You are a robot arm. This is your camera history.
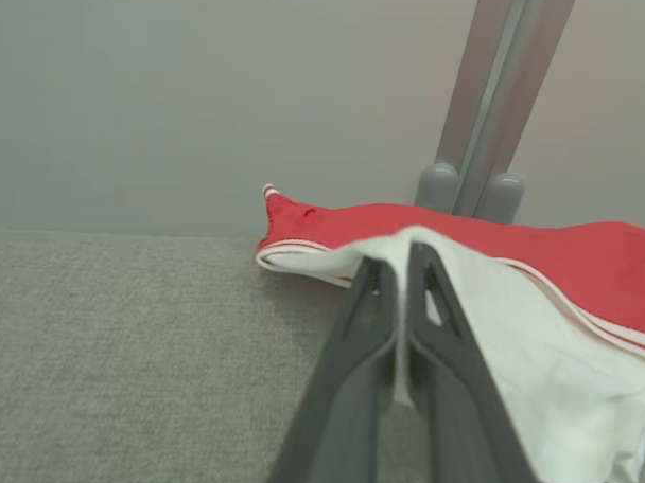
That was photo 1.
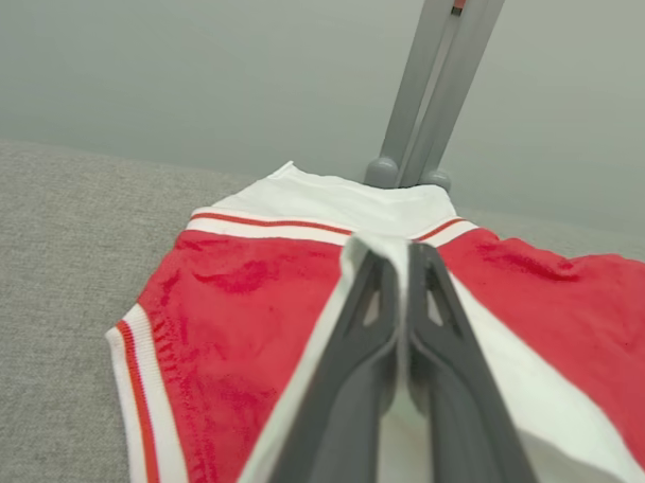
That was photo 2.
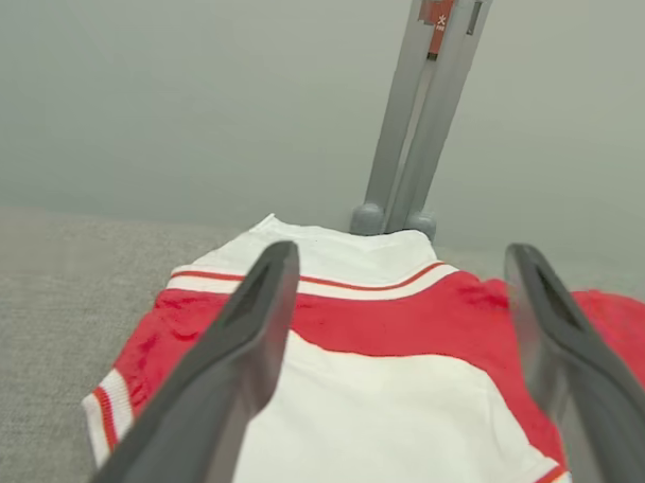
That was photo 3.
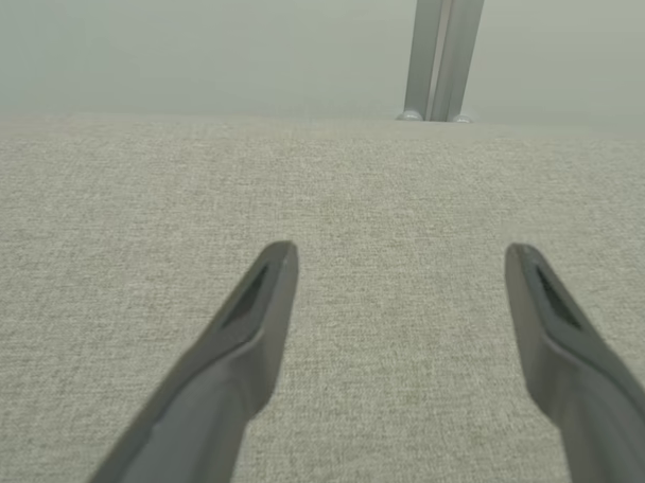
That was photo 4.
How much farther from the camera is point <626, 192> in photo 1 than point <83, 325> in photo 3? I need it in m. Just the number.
0.288
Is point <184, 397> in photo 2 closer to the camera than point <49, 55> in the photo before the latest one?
yes
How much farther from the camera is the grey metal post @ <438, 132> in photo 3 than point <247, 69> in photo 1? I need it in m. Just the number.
0.157
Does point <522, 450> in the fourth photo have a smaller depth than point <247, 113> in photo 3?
yes
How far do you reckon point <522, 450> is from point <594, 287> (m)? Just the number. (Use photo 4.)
0.093
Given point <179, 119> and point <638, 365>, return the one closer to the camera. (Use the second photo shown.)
point <638, 365>
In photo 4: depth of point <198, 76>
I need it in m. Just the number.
0.641
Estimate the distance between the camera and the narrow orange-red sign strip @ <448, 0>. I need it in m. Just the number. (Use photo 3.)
0.519
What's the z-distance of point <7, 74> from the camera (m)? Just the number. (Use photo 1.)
0.439
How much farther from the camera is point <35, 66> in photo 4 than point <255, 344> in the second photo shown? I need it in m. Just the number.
0.430
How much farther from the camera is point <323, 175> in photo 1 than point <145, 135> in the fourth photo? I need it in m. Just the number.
0.175
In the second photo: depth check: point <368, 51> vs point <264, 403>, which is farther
point <368, 51>
